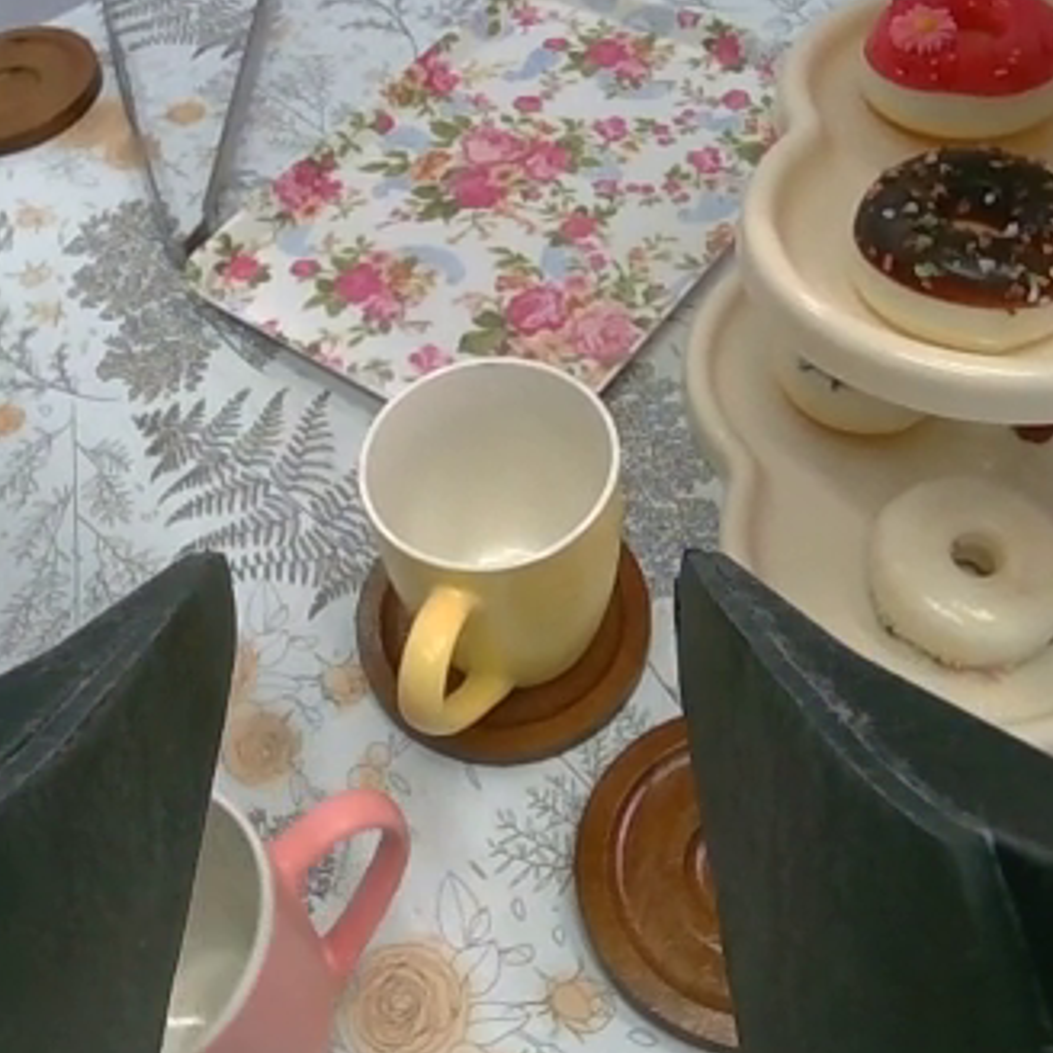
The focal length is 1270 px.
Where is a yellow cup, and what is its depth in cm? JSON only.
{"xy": [496, 508], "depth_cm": 45.1}
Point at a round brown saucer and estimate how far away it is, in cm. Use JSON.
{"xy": [8, 91], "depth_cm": 72.8}
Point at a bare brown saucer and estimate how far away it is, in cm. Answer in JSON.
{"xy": [643, 878], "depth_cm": 40.3}
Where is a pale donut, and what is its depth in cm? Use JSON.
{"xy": [971, 566], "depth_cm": 45.3}
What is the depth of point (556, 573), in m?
0.376
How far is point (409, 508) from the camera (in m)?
0.419
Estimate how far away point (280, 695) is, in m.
0.471
